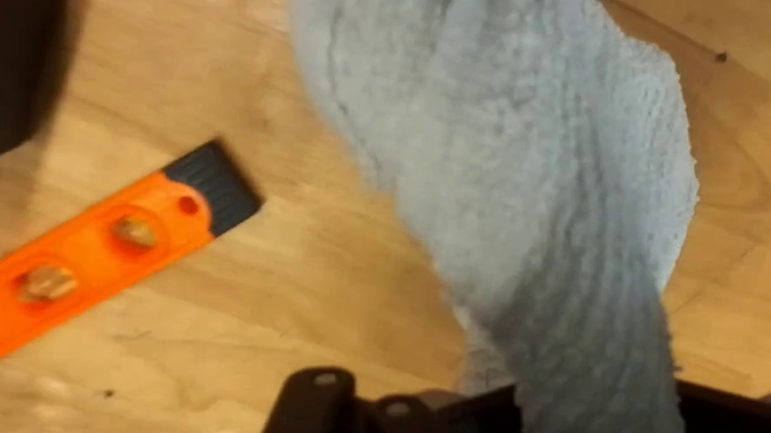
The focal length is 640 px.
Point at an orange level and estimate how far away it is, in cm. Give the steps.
Location: (88, 258)
Edges: (43, 234), (85, 310)
Size in the image = √((85 − 43)² + (310 − 234)²) = 87 px
Real size ≈ 4.3 cm
Depth = focal length × real size ÷ size in the image = 640 × 4.3 ÷ 87 = 31.6 cm
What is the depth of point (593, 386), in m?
0.111
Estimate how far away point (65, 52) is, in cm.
28.9
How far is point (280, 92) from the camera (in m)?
0.304
